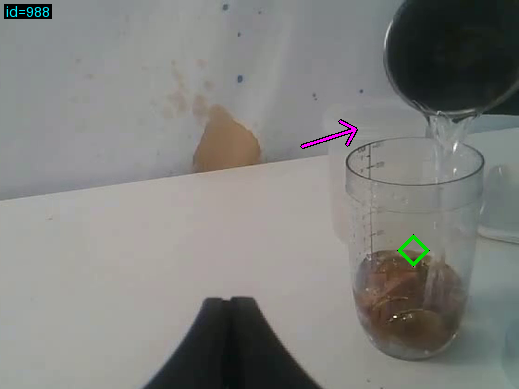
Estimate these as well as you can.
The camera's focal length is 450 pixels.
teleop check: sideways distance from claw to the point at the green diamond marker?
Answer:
right 12.1 cm
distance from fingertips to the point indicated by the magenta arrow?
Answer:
33.5 cm
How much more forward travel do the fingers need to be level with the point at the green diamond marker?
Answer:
16.2 cm
